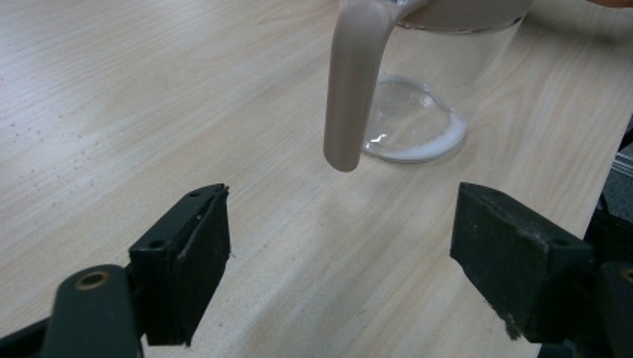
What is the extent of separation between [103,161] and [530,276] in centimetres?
19.9

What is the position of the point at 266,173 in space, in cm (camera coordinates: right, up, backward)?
(-2.7, 0.3, -17.4)

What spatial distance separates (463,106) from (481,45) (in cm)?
3.5

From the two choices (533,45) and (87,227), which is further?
(533,45)

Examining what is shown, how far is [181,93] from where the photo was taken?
215 mm

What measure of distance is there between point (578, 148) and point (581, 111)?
0.038 m

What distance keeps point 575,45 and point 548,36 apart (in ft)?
0.068

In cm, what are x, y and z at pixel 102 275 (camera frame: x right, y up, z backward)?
(-4.3, -1.9, -6.4)

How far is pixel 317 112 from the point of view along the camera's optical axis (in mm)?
205

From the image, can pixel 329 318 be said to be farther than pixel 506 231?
Yes

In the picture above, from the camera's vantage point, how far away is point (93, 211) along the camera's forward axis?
15.8 cm

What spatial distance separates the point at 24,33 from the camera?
10.13 inches

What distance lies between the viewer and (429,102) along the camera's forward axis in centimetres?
14.8

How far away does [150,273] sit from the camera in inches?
2.52

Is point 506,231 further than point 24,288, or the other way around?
point 24,288

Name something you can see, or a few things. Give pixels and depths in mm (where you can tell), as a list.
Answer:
- beige wire clasp [351, 90]
- jar [414, 126]: 159 mm

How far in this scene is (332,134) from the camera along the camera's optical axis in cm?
13.2

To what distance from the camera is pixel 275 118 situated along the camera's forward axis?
0.201 m
